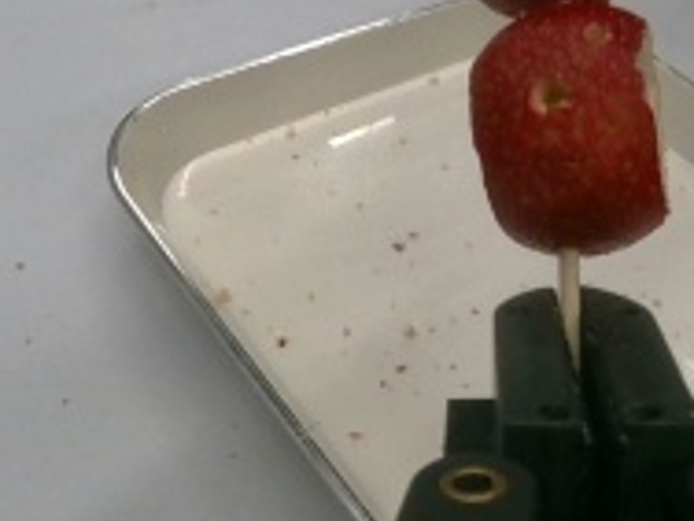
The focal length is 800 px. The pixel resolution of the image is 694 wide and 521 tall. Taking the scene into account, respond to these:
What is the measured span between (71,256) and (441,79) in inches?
4.53

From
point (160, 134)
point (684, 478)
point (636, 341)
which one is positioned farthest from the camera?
point (160, 134)

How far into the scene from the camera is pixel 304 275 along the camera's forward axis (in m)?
0.190

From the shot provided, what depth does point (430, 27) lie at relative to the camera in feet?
0.786

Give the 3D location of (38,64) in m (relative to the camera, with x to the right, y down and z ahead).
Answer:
(-0.085, -0.055, 0.247)

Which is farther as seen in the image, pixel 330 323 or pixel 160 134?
pixel 160 134

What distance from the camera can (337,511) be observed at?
0.503 feet

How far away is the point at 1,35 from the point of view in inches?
10.08

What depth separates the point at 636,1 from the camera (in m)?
0.287

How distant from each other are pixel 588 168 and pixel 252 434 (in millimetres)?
102

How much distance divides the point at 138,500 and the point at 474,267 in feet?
0.293

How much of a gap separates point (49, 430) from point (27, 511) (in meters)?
0.017

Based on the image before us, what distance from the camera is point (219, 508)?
15.4 centimetres

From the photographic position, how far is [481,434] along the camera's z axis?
0.085 m

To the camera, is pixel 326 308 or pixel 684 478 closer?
pixel 684 478

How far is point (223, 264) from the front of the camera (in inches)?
7.58

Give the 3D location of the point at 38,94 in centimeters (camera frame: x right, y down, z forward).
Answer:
(-8.2, -4.5, 23.8)

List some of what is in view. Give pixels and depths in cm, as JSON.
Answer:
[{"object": "thin wooden skewer", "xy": [570, 275], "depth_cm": 9.5}]
